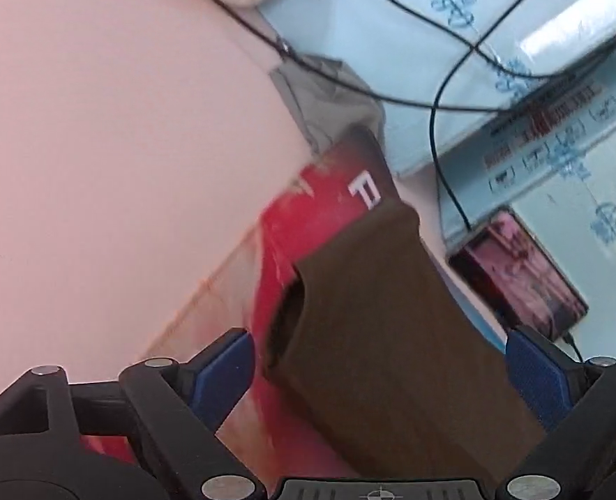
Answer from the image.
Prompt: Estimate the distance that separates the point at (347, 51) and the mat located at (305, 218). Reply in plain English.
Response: Roughly 19.4 centimetres.

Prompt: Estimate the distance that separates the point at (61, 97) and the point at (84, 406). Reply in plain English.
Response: Roughly 15.5 centimetres.

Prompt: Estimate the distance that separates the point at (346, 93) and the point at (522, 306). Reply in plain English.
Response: Roughly 25.6 centimetres.

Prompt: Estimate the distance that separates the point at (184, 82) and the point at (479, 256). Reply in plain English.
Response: Roughly 28.7 centimetres.

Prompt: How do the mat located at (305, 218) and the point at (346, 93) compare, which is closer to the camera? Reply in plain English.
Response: Closer: the mat located at (305, 218)

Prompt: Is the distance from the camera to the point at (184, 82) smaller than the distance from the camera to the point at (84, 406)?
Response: no

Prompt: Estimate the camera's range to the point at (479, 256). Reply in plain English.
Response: The depth is 43.4 centimetres.

